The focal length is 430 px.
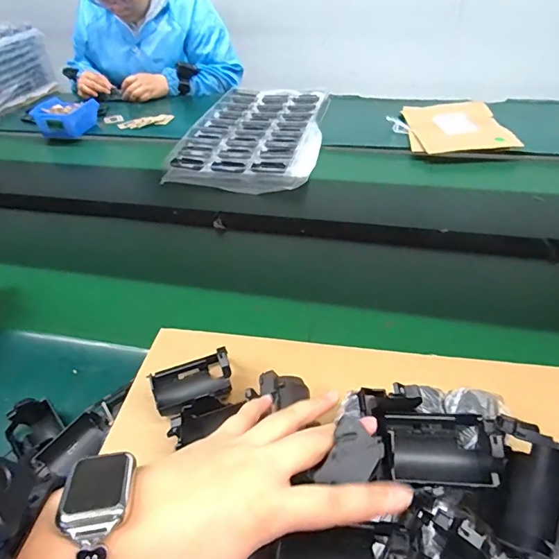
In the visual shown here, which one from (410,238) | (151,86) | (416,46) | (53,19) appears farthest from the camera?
(416,46)

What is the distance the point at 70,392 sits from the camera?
0.521 metres

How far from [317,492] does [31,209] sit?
92.4 cm

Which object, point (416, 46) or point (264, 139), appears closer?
point (264, 139)

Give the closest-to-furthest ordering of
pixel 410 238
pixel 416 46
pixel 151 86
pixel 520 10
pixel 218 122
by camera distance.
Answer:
pixel 410 238 → pixel 218 122 → pixel 151 86 → pixel 520 10 → pixel 416 46

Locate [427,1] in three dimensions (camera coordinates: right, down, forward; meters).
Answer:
(0.797, -1.495, 2.337)

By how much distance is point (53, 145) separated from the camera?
1.184 meters

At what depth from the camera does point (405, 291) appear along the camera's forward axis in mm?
770

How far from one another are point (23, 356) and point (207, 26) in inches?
48.98

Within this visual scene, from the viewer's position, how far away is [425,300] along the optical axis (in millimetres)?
755

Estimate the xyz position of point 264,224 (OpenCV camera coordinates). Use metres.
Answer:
(-0.027, -0.100, 0.785)

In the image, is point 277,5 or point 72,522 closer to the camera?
point 72,522

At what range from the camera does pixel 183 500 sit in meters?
0.219

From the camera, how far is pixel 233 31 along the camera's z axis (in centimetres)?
252.3

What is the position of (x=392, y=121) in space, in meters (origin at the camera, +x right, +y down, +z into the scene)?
(0.281, -0.393, 1.077)

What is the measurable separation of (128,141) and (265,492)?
3.802 ft

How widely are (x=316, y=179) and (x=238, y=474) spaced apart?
2.531ft

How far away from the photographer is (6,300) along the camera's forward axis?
675 millimetres

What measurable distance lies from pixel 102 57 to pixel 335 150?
971 millimetres

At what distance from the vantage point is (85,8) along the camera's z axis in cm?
137.4

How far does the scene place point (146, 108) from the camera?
1379mm

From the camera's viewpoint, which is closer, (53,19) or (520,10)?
(53,19)

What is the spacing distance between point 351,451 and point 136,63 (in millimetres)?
1512
